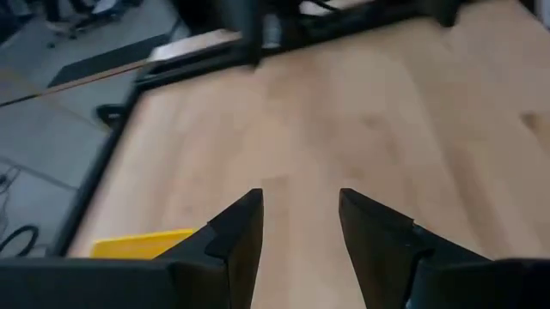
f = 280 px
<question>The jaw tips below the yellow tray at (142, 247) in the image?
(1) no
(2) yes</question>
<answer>1</answer>
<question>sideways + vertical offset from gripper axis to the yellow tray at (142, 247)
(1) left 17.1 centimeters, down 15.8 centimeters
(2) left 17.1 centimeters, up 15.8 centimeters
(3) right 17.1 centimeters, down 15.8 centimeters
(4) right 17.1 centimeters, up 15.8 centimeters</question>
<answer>1</answer>
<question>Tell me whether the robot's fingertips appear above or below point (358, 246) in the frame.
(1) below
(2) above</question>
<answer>2</answer>
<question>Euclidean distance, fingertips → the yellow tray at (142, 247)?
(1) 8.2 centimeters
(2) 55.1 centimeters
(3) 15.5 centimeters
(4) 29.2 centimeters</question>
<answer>4</answer>
